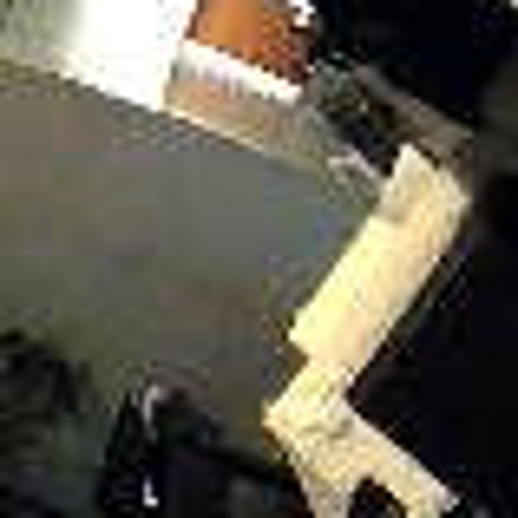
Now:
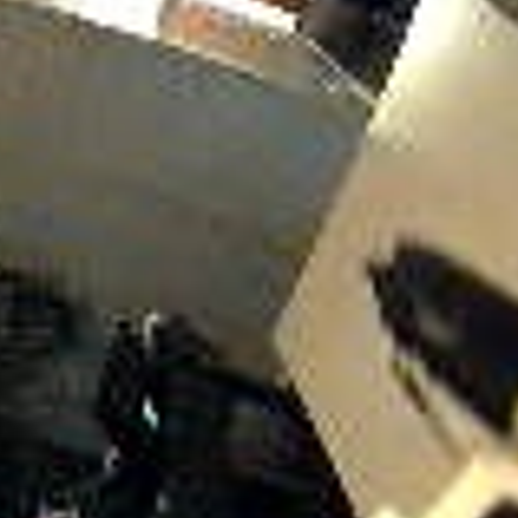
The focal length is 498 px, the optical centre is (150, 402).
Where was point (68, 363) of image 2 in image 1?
[67, 428]
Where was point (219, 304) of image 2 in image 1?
[218, 377]
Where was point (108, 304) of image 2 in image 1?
[108, 373]
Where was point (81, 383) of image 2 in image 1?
[80, 449]
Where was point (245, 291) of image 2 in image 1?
[244, 365]
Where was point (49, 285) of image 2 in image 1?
[49, 349]
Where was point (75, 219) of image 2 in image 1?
[78, 284]
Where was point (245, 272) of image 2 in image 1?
[245, 346]
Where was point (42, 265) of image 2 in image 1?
[44, 329]
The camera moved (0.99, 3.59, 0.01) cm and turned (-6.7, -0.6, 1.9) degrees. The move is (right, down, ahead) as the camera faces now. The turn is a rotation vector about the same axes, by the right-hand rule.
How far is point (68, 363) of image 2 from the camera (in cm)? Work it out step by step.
Match in image 1: (67, 428)
Lens distortion: small
Without the rotation = (67, 428) rotated by (6.7, 0.6, -1.9) degrees = (72, 372)
Shift in y = 372 - 363 = 9 px, too small to triangulate
Estimated depth ≈ 239.4 cm
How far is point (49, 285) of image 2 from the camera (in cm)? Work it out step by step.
Match in image 1: (49, 349)
Lens distortion: small
Without the rotation = (49, 349) rotated by (6.7, 0.6, -1.9) degrees = (50, 293)
Shift in y = 293 - 285 = 8 px, too small to triangulate
Estimated depth ≈ 212.8 cm
